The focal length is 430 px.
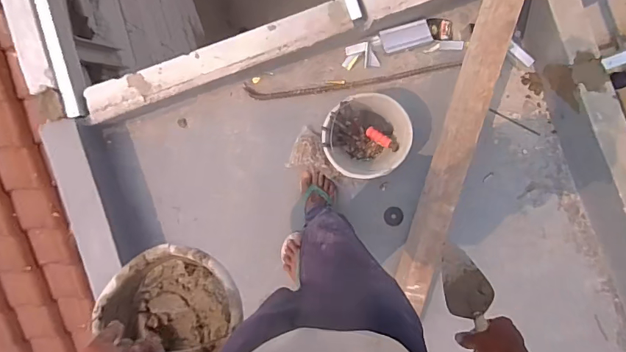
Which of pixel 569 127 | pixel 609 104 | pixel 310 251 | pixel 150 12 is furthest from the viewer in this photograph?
pixel 150 12

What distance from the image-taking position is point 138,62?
1.77 m

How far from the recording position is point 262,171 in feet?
4.42

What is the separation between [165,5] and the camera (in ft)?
7.64

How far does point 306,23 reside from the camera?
1.17 m

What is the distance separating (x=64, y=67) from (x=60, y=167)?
27.3 centimetres

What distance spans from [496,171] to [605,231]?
37.2 centimetres

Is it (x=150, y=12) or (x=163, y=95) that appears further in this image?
(x=150, y=12)

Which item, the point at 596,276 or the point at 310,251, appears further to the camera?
the point at 596,276

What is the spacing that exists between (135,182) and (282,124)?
447 mm

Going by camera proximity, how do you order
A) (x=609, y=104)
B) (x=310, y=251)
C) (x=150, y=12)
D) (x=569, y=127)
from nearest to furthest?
(x=310, y=251)
(x=609, y=104)
(x=569, y=127)
(x=150, y=12)

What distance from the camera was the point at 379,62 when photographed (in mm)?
1305

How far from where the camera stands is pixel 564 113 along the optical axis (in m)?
1.21

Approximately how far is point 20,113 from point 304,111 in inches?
68.78

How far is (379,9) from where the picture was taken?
1.14 m

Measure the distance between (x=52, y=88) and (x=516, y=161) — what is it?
136.4cm

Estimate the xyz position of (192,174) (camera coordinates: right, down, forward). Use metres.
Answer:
(-0.354, -0.009, 1.350)

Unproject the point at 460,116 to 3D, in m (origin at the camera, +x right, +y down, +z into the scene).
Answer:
(0.406, -0.163, 1.120)

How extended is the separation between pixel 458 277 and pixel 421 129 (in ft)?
2.18

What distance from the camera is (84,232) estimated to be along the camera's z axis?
1.23m

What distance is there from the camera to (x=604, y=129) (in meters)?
1.12

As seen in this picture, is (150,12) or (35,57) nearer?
(35,57)

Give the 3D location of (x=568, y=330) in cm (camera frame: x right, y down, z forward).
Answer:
(81.7, 49.1, 131.9)
